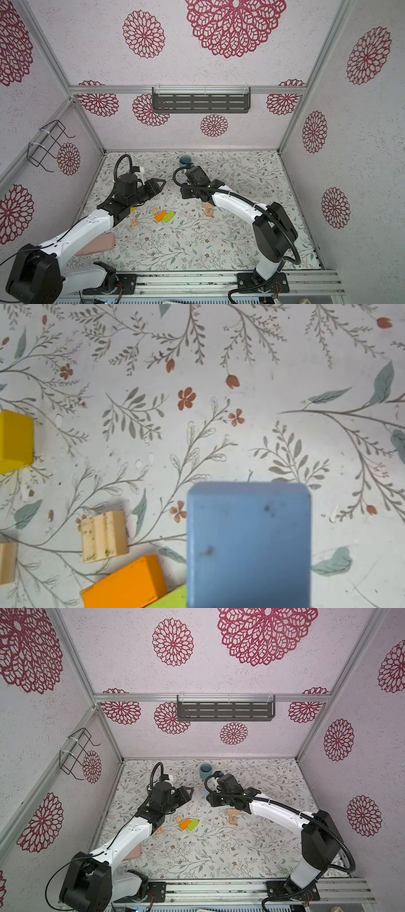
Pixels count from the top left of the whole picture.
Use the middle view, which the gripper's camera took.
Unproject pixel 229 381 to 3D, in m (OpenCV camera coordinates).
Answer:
(0.022, -0.052, 0.270)

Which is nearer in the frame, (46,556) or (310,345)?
(310,345)

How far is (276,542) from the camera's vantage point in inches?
3.26

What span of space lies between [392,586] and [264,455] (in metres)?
0.107

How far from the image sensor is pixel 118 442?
12.11 inches

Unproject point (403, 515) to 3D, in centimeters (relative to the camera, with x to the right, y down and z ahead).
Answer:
(11.9, 3.2, 20.6)

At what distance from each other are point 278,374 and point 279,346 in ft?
0.065

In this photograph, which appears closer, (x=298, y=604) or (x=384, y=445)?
(x=298, y=604)

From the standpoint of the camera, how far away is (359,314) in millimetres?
232

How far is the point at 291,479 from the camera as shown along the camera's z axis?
0.239m

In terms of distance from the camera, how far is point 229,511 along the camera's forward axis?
0.273ft

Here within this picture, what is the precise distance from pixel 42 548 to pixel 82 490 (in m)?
0.055

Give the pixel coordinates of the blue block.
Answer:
[248,556]

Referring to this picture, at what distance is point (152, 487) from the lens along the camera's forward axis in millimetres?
287

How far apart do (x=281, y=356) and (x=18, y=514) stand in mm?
255

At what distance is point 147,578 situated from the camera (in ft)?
0.856

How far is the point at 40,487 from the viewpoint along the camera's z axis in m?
0.337

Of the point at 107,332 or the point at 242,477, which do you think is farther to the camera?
the point at 107,332
